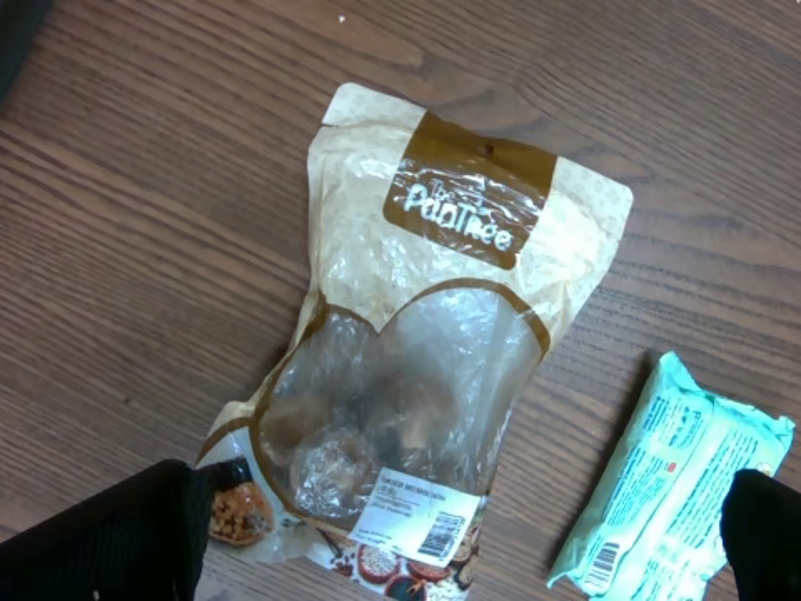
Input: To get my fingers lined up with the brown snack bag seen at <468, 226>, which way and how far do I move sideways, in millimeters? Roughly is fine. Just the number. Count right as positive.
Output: +4
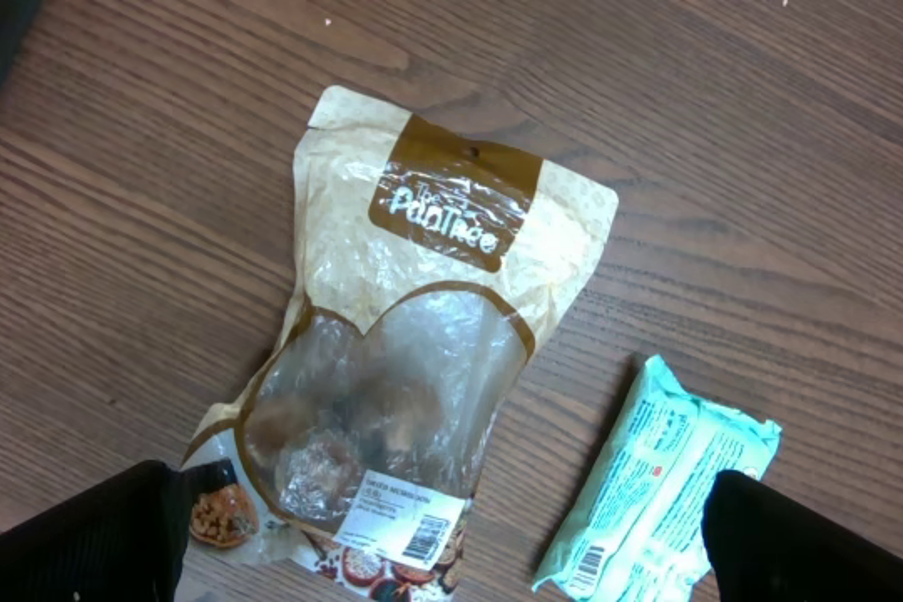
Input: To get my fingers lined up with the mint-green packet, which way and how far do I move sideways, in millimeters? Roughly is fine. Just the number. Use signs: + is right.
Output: +91
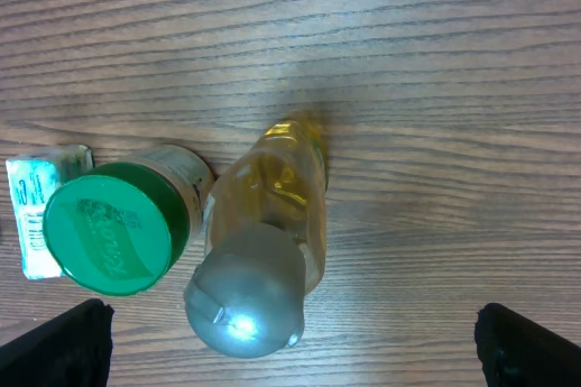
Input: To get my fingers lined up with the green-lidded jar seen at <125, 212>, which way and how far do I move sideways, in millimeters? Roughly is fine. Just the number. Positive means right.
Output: -85
